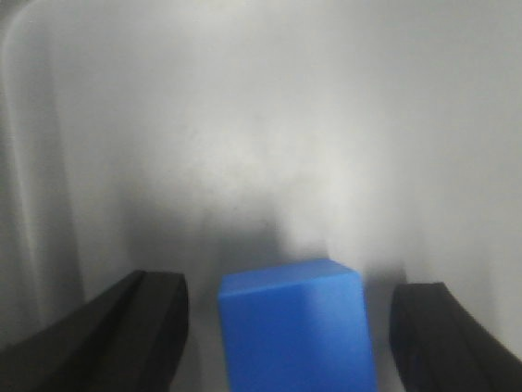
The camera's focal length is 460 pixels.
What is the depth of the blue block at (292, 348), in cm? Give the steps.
True span ≈ 3.5 cm
Endpoints: (227, 359), (369, 337)
Apparent span = sqrt((369 - 227)^2 + (359 - 337)^2) = 144 px
Depth = focal length * true span / apparent span = 460 * 3.5 / 144 = 11.2 cm
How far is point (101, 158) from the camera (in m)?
0.137
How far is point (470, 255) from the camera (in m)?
0.140
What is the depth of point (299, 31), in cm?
13.9
